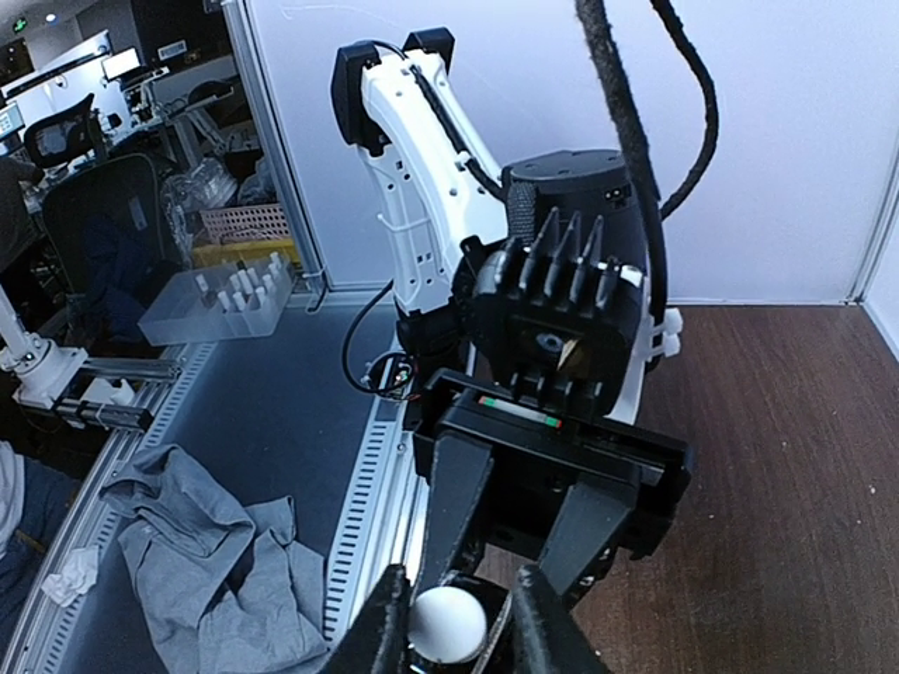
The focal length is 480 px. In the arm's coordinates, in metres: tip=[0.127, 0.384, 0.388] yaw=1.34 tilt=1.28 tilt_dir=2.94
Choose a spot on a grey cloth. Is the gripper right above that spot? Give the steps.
Grey cloth: at (229, 590)
Spot straight below the gripper: (464, 589)
Offset right in the picture ≈ -0.273 m
Offset up in the picture ≈ 0.103 m
Picture right, in the arm's axes = (cos(yaw), sin(yaw)) = (cos(1.34), sin(1.34)) = (0.229, 0.973)
Picture up, in the arm's axes = (-sin(yaw), cos(yaw)) = (-0.973, 0.229)
Move = offset right · picture right + offset up · picture up = -0.273 · (0.229, 0.973) + 0.103 · (-0.973, 0.229) = (-0.163, -0.242) m
Target = tip + move = (0.127, 0.384) + (-0.163, -0.242) = (-0.036, 0.142) m
Distance to move = √((-0.163)² + (-0.242)²) = 0.292 m
Lined up (within 0.02 m)? 0.292 ≥ 0.02, so no
